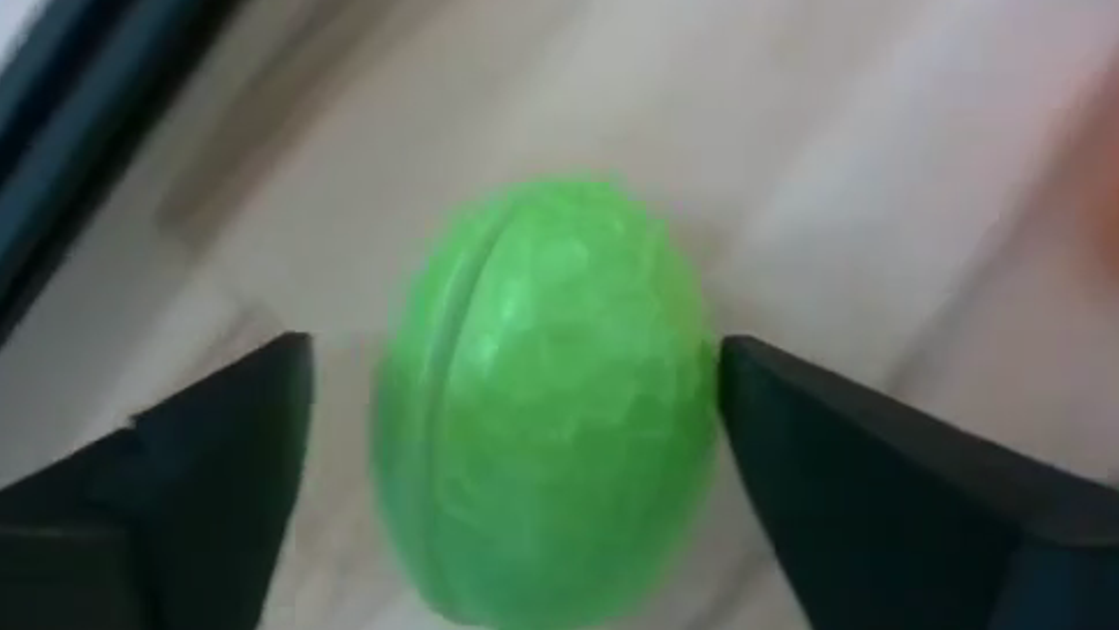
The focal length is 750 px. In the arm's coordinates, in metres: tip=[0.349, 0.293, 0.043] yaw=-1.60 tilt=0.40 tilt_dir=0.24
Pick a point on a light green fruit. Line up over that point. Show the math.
Light green fruit: at (547, 402)
Going straight down, the gripper lands at: (518, 366)
Offset right in the image ≈ 0.004 m
Offset up in the image ≈ -0.004 m
Image right, in the arm's axes = (cos(yaw), sin(yaw)) = (cos(-1.60), sin(-1.60)) = (-0.029, -1.000)
Image up, in the arm's axes = (-sin(yaw), cos(yaw)) = (1.000, -0.029)
Move = offset right × image right + offset up × image up = 0.004 × (-0.029, -1.000) + (-0.004) × (1.000, -0.029) = (-0.004, -0.004) m
New position = tip + move = (0.349, 0.293) + (-0.004, -0.004) = (0.345, 0.289) m
Distance to move = √((-0.004)² + (-0.004)²) = 0.006 m
Lined up before the move (within 0.02 m)? 0.006 < 0.02, so yes
